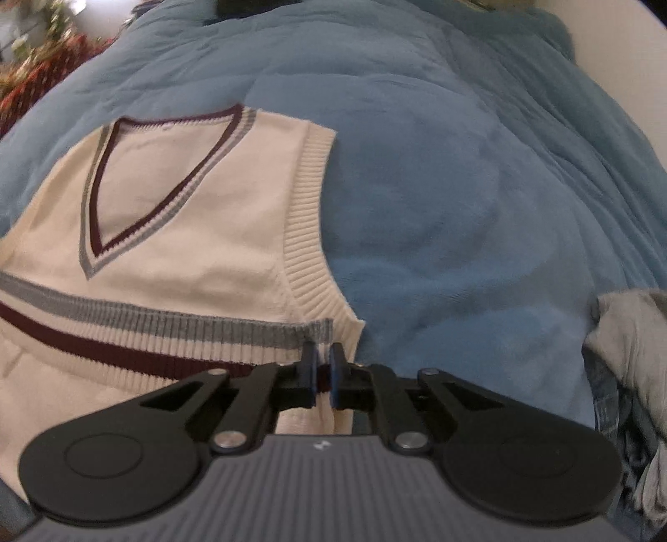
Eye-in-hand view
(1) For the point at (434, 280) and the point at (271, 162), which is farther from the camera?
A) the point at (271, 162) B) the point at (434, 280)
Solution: A
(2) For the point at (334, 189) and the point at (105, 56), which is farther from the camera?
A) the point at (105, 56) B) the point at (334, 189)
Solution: A
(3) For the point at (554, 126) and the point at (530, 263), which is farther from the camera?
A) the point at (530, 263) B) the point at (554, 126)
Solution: B
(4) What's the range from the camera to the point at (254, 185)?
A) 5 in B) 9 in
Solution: B
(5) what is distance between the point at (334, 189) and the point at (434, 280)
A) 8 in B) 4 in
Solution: B
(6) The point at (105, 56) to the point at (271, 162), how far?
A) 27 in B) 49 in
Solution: A
